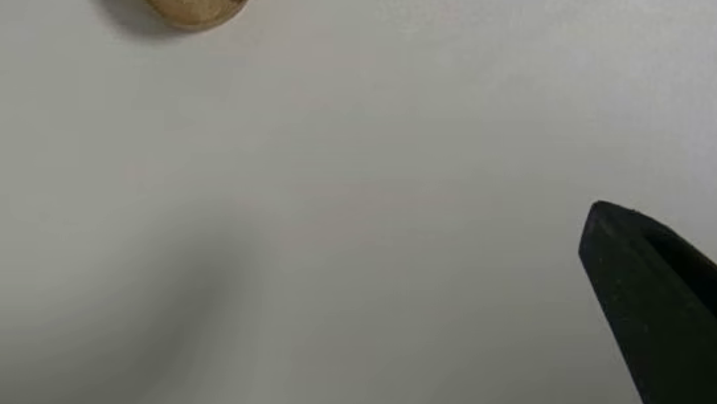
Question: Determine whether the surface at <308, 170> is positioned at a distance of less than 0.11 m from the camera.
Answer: No

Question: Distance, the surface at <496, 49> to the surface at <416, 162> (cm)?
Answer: 3.8 cm or so.

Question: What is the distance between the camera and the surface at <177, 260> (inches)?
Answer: 9.6 in or so.

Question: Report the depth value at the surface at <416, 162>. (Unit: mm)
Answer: Estimated at 253 mm.

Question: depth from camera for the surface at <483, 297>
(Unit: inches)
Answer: Somewhere near 10.3 in.

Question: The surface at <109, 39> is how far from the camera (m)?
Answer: The depth is 0.232 m.

